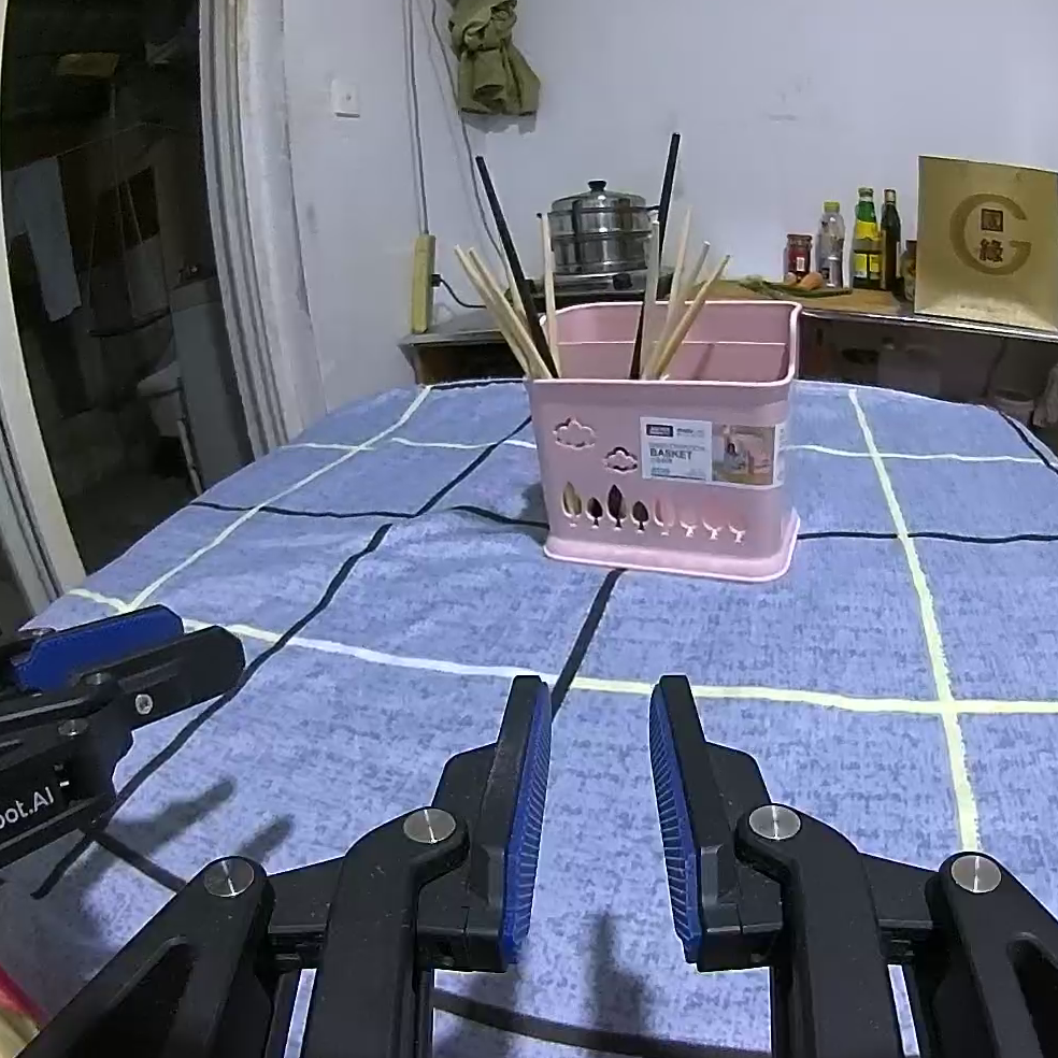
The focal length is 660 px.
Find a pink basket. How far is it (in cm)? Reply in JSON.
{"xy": [661, 476], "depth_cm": 35.5}
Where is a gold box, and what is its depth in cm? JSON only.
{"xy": [989, 229], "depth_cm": 96.1}
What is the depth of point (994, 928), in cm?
5.4
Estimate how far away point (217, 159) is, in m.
1.083
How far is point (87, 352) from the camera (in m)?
2.640
